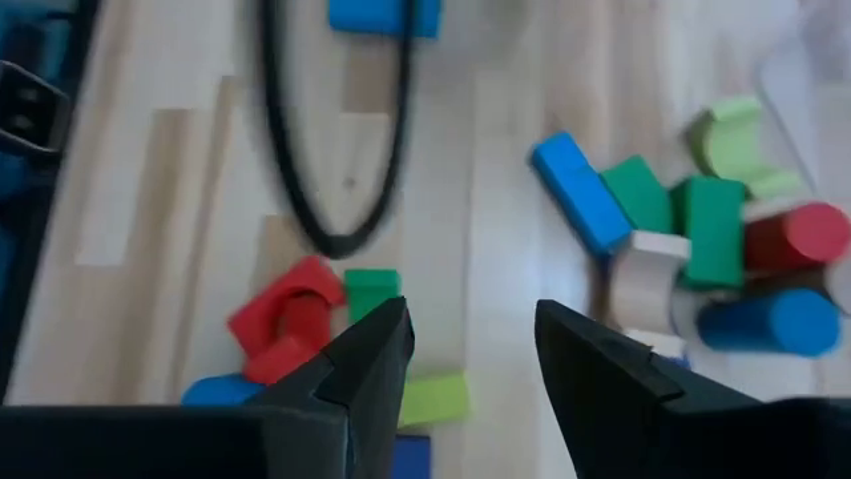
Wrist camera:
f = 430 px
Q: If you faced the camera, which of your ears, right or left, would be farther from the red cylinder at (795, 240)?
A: right
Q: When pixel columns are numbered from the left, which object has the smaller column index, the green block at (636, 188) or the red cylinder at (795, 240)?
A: the green block
